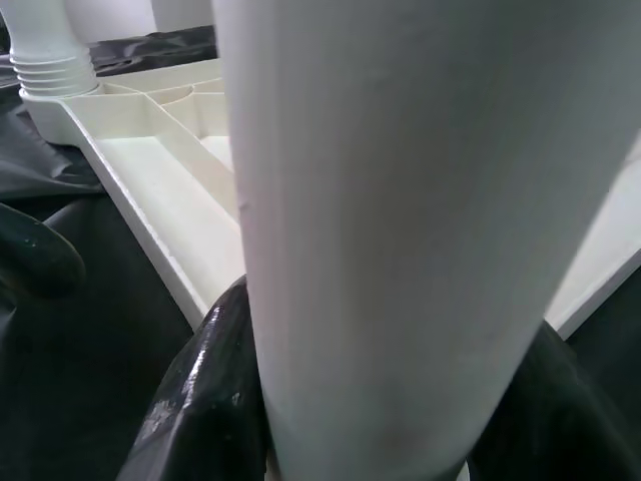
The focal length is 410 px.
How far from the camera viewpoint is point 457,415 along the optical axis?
5.6 cm

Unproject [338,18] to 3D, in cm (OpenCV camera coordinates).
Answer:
(0.2, -2.1, 3.9)

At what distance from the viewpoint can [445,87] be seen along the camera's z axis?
3.9 cm

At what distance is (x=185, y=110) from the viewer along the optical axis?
0.260m

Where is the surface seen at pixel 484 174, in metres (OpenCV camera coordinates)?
(0.018, -0.006, 0.043)

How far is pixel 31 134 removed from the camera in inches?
10.51

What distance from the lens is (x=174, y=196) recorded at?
8.43 inches

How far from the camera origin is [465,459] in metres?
0.063

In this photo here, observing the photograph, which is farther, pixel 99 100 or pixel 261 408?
pixel 99 100

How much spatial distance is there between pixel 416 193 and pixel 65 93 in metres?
0.264

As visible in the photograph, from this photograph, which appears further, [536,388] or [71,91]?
[71,91]

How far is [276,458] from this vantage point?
0.064m

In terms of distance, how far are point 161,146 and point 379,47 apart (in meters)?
0.246

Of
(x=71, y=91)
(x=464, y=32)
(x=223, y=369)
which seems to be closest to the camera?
(x=464, y=32)

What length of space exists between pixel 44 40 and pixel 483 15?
0.907ft

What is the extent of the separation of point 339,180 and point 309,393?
29mm

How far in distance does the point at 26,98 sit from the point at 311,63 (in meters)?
0.263

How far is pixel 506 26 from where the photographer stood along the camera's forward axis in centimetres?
3.7

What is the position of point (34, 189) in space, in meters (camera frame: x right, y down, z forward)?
(-0.153, -0.024, 0.216)

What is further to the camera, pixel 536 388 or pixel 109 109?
pixel 109 109

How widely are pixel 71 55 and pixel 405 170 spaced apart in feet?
0.874

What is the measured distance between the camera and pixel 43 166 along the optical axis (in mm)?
237

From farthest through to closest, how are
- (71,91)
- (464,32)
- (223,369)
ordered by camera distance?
(71,91) → (223,369) → (464,32)
